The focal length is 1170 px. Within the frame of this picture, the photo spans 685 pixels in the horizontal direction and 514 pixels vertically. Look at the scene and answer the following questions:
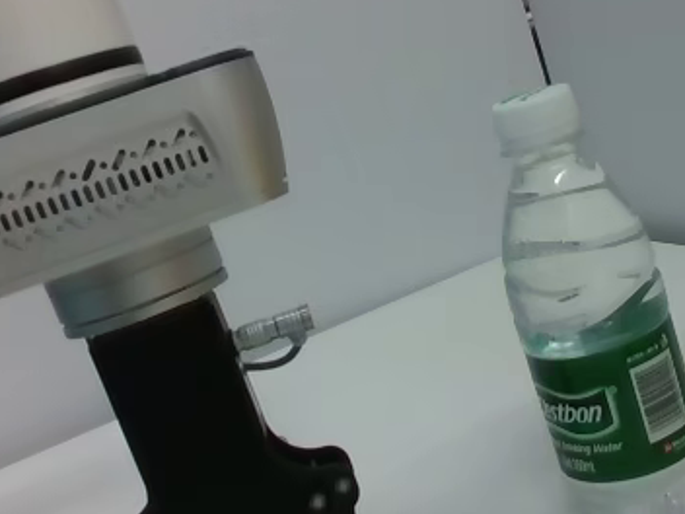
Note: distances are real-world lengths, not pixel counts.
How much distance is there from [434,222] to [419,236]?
1.7 centimetres

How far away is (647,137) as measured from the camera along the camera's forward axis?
2.802 ft

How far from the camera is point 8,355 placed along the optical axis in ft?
2.826

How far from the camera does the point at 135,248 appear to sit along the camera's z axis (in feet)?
1.159

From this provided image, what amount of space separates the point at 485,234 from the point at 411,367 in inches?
9.02

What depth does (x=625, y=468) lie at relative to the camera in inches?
17.49

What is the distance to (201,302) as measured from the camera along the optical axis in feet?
1.244

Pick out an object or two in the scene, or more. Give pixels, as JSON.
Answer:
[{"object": "upright water bottle", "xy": [600, 324]}]

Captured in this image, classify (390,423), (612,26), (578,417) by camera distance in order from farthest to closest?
(612,26) > (390,423) > (578,417)

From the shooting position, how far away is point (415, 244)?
3.091 feet

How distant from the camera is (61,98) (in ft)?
1.188

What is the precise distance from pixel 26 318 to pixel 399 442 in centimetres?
33.9

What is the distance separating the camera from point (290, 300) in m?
0.920

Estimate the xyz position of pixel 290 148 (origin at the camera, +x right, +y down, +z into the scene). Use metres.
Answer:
(-0.039, -0.082, 0.900)

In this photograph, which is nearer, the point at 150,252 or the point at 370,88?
the point at 150,252

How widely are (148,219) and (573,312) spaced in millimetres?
167

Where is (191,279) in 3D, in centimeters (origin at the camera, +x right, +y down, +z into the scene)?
(-4.7, 0.7, 37.5)

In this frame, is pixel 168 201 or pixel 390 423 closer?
pixel 168 201
